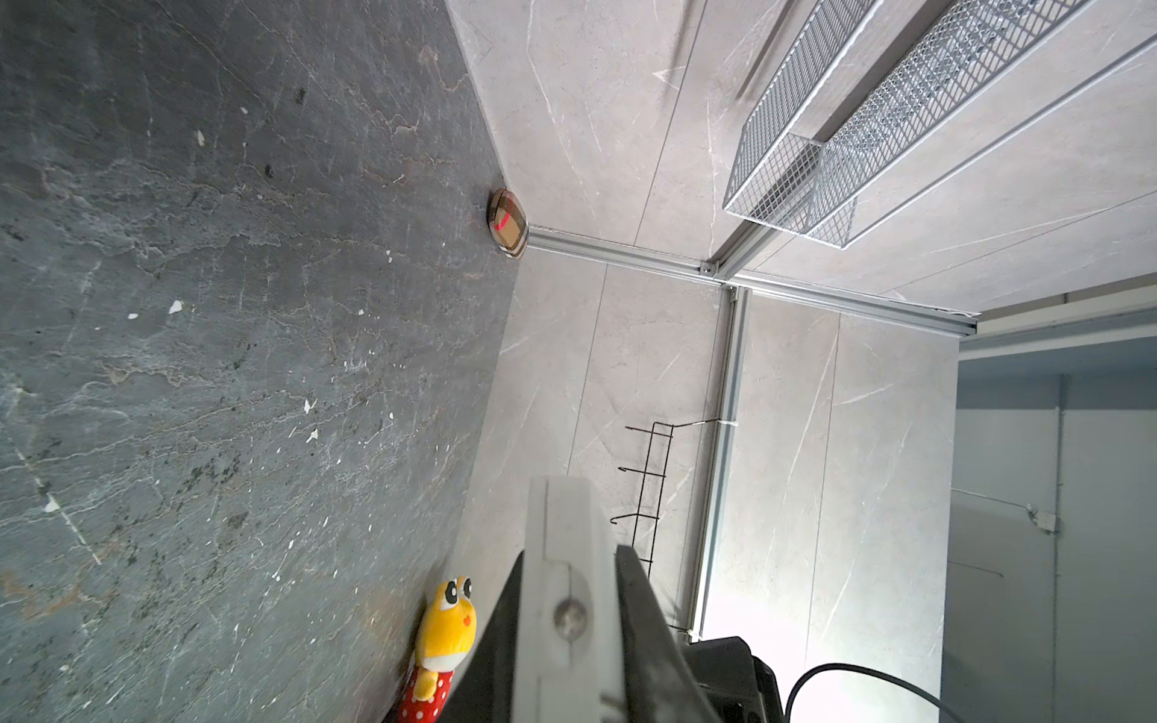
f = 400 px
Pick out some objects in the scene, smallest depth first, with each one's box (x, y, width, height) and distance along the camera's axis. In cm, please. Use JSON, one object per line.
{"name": "brown oval container", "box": [488, 189, 40, 70], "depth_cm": 59.0}
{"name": "yellow duck plush toy", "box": [398, 577, 79, 146], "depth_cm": 59.2}

